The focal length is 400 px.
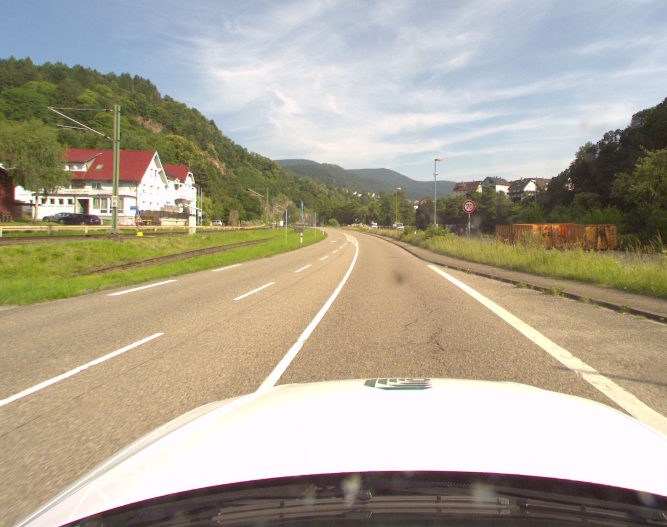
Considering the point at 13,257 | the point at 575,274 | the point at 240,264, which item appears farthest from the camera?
the point at 240,264

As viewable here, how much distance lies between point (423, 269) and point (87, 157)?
221ft

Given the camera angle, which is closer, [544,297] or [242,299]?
[544,297]

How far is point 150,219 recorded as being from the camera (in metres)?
61.7

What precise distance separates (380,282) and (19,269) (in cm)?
1265

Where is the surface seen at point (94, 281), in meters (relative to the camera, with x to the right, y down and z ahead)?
(-7.84, 0.50, 15.11)

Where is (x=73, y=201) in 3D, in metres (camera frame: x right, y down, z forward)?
(-35.15, -8.82, 61.36)

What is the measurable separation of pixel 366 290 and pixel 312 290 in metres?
1.49

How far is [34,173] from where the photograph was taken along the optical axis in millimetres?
45194

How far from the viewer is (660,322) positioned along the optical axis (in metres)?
5.80

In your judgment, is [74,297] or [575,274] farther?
[74,297]

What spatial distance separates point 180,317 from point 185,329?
123 centimetres

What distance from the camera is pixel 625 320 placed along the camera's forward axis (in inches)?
239

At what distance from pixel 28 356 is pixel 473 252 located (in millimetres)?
15229

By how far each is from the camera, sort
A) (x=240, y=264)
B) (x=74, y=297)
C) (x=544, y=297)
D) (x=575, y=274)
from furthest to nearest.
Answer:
(x=240, y=264) > (x=74, y=297) > (x=575, y=274) > (x=544, y=297)

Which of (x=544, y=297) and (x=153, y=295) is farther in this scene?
(x=153, y=295)

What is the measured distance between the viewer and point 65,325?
26.6 ft

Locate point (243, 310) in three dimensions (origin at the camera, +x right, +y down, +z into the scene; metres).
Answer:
(-1.71, 0.91, 8.61)

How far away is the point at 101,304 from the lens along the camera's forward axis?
407 inches

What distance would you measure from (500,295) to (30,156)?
50.9 meters

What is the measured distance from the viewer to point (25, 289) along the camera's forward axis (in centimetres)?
1301

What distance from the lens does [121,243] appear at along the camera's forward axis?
25.3m

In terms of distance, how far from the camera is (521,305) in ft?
25.1
